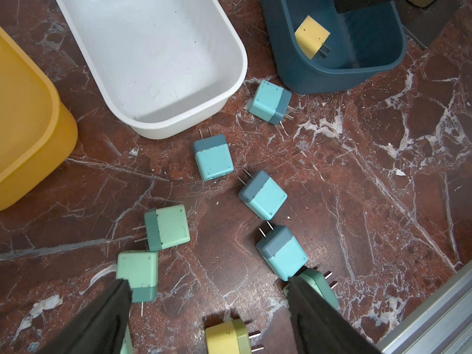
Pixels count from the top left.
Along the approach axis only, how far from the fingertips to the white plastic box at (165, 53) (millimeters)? Something like 264 mm.
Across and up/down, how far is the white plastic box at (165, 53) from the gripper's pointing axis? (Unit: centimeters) Aligning the claw with the white plastic box at (165, 53) in the gripper's own frame takes 6.1 cm to the left and 10.6 cm up.
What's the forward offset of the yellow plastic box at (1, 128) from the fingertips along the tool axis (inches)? 6.8 in ahead.
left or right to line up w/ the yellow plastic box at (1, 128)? Left.
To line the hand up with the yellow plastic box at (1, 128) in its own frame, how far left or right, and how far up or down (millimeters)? The gripper should go 247 mm to the left and 29 mm up.
